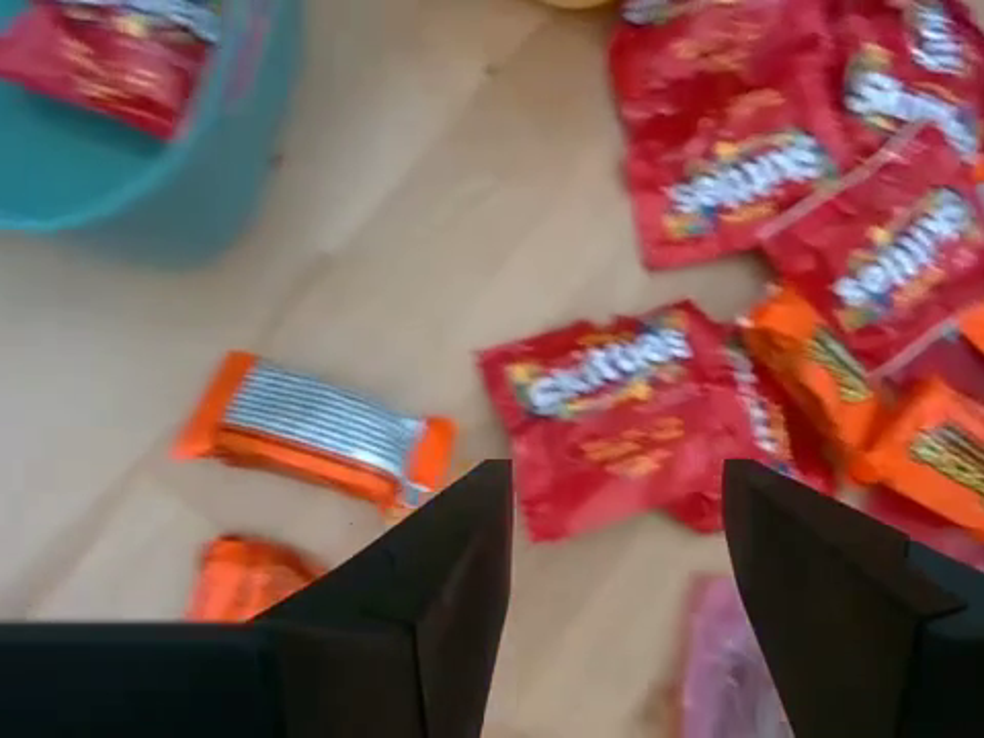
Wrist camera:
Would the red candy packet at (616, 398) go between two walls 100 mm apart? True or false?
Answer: true
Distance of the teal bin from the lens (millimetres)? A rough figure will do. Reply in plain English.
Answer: The range from the camera to the teal bin is 215 mm.
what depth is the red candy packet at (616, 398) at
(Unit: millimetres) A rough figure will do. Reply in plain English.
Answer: Looking through the camera, the red candy packet at (616, 398) is about 220 mm away.
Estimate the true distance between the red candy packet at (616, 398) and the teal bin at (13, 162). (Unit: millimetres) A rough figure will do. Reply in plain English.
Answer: The Euclidean distance from the red candy packet at (616, 398) to the teal bin at (13, 162) measures 212 mm.
